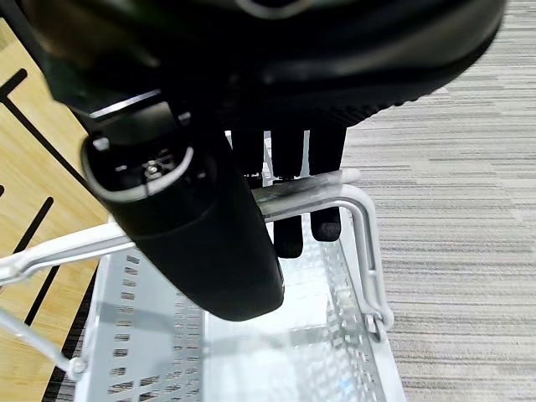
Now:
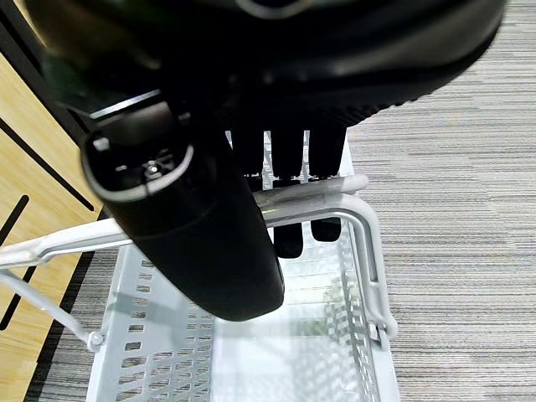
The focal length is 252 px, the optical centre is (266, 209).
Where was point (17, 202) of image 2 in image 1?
[43, 202]
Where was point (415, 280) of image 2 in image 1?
[439, 288]
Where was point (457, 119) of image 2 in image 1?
[478, 124]
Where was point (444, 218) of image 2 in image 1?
[467, 225]
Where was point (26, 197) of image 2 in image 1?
[50, 199]
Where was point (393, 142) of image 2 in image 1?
[412, 147]
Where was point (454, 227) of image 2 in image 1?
[478, 235]
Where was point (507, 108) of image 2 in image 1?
[530, 114]
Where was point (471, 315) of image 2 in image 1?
[497, 325]
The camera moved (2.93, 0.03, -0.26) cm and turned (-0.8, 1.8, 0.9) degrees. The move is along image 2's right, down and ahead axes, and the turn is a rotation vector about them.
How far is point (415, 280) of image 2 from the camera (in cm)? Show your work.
Same point in image 1: (439, 288)
Lens distortion: small
Without the rotation = (439, 288) rotated by (0.8, -1.8, -0.9) degrees = (428, 280)
Disparity in x = 428 - 415 = 13 px
Pixels from centre = 428 - 266 = 162 px
Depth = (focal length * move right - pixels from centre * move ahead) / disparity = (252 * 2.93 - 162 * (-0.26)) / 13 = (738.36 - (-42.12)) / 13 = 780.48 / 13 = 60.0 cm
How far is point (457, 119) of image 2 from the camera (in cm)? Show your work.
Same point in image 1: (478, 124)
Lens distortion: small
Without the rotation = (478, 124) rotated by (0.8, -1.8, -0.9) degrees = (464, 119)
Disparity in x = 464 - 457 = 7 px, too small to triangulate
Depth ≈ 92.3 cm
